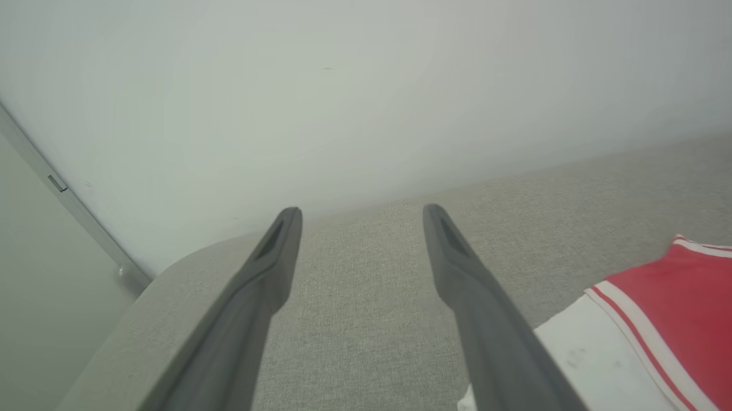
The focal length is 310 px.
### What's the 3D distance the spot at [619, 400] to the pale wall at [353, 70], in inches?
18.7

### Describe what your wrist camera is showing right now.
Two dark gripper fingers reach over a grey fabric-like surface beside a pale wall, with a red and white cloth at the lower right.

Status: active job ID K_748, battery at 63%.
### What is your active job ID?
K_748

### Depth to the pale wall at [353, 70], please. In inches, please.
18.6

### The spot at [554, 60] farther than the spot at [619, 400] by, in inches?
11.6

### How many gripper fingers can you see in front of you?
Two

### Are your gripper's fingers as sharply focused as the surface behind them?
No, the fingers look blurrier than the grey surface behind them.

